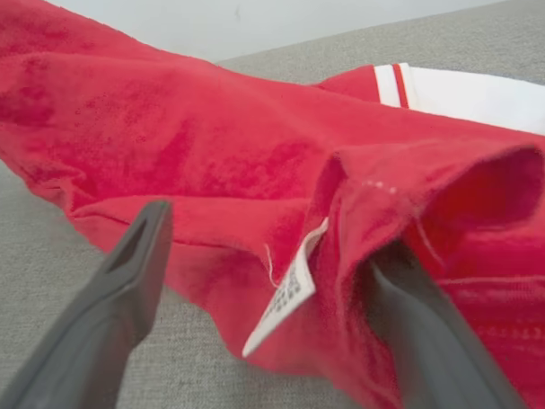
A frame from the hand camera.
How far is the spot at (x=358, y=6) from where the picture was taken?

~545 millimeters

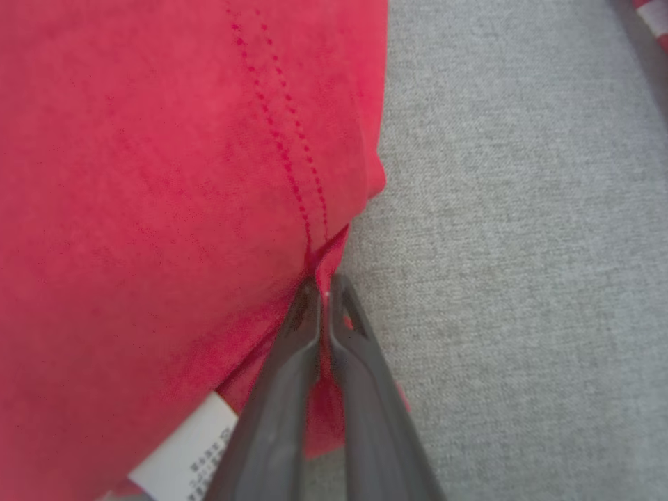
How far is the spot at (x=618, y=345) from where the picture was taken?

~99 millimeters

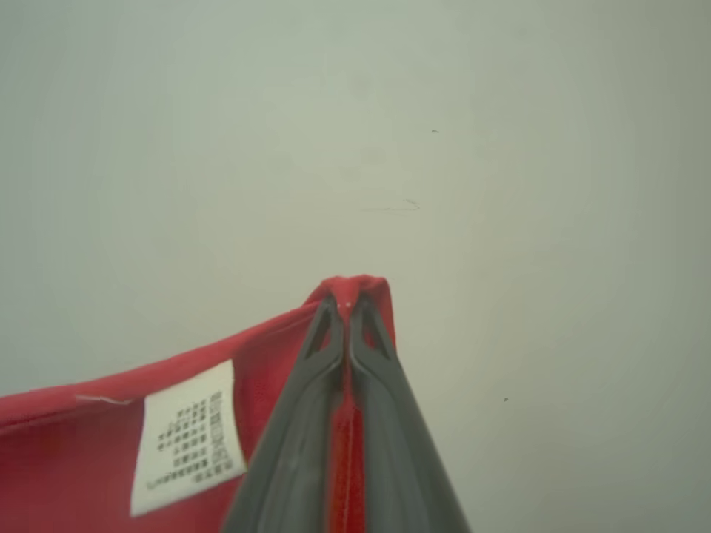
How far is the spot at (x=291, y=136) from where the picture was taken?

~565 millimeters

